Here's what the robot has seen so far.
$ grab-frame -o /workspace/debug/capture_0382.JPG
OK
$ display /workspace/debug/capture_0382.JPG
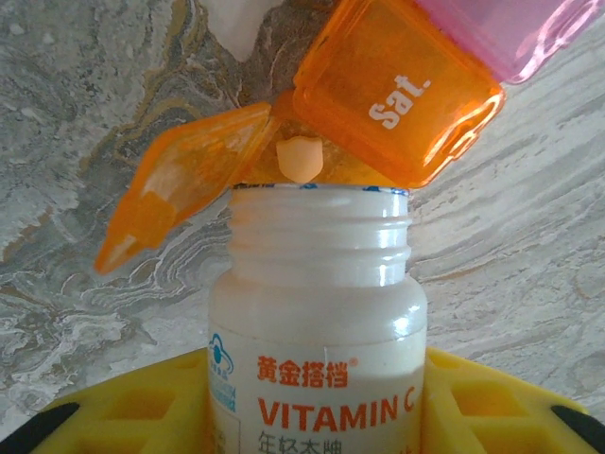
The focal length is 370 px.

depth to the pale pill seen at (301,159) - 0.09m.
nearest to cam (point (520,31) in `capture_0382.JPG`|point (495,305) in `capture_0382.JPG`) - Point (520,31) in `capture_0382.JPG`.
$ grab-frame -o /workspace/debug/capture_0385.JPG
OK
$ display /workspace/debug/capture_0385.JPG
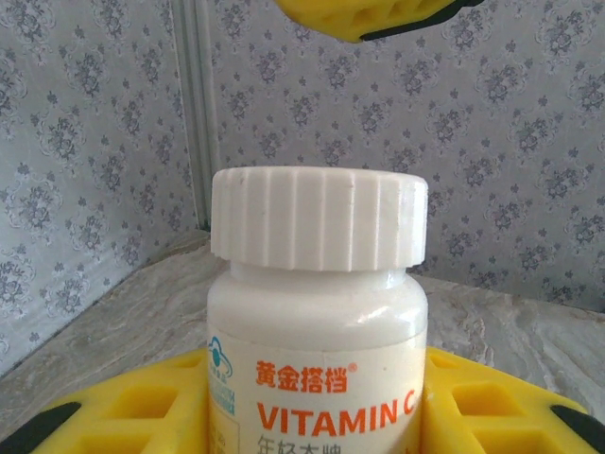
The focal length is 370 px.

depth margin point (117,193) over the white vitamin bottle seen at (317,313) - 0.48m.
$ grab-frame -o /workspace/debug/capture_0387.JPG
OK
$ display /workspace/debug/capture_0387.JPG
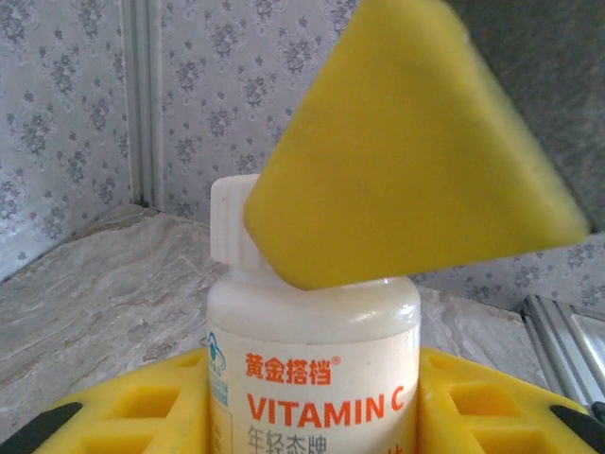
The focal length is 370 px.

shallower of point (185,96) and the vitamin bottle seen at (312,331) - The vitamin bottle seen at (312,331).
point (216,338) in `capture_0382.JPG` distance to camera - 0.07m.
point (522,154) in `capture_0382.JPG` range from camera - 0.11m.
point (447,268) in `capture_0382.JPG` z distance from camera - 0.14m.
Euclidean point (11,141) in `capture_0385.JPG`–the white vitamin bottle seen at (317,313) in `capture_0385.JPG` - 0.47m.
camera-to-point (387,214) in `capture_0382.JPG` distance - 0.07m.
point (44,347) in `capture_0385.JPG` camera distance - 0.45m.
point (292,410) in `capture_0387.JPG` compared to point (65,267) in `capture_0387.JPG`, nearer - Point (292,410) in `capture_0387.JPG`.
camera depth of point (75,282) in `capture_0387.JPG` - 0.48m.
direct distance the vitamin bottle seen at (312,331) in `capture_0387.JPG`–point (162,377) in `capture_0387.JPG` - 0.03m.
